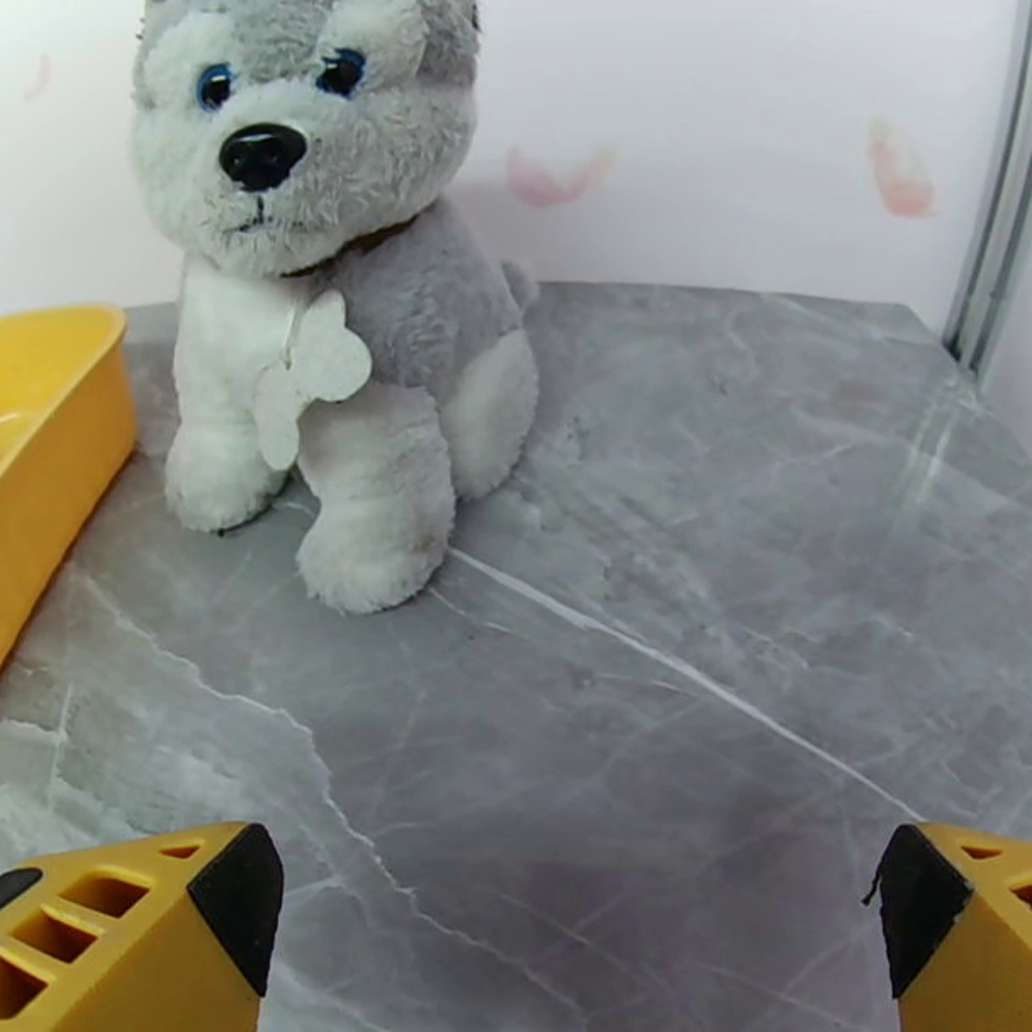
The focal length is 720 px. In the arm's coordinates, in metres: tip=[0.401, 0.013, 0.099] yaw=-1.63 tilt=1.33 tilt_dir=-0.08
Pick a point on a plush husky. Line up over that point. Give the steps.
Plush husky: pixel (355, 352)
Going straight down, the gripper lands at: (562, 991)
Error right in the image ≈ -0.061 m
Error up in the image ≈ 0.134 m
Image right, in the arm's axes = (cos(yaw), sin(yaw)) = (cos(-1.63), sin(-1.63)) = (-0.059, -0.998)
Image up, in the arm's axes = (-sin(yaw), cos(yaw)) = (0.998, -0.059)
Move = error right × image right + error up × image up = -0.061 × (-0.059, -0.998) + 0.134 × (0.998, -0.059) = (0.137, 0.053) m
Goal = tip + move = (0.401, 0.013) + (0.137, 0.053) = (0.538, 0.066) m
Length of the move = √(0.137² + 0.053²) = 0.147 m
Lined up before moving (within 0.02 m)? 0.147 ≥ 0.02, so no
